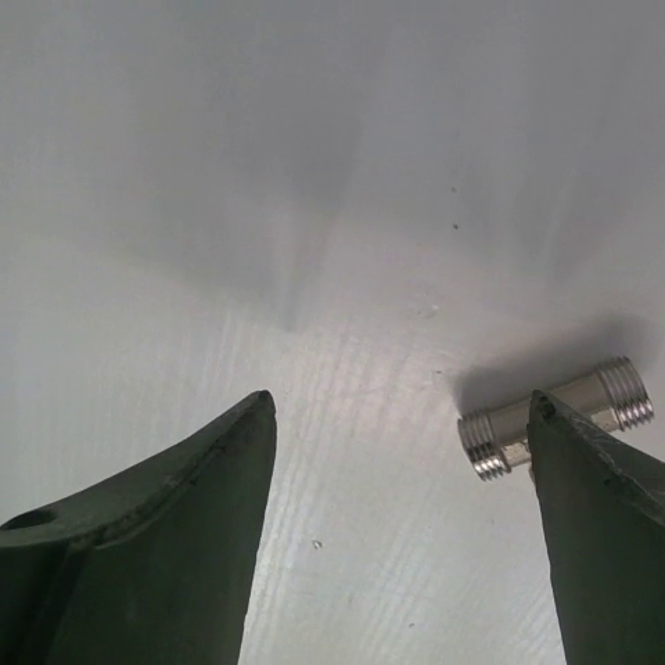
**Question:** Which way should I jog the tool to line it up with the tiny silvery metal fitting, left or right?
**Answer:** Right

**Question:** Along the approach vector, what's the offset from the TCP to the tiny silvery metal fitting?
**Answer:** 1.3 cm

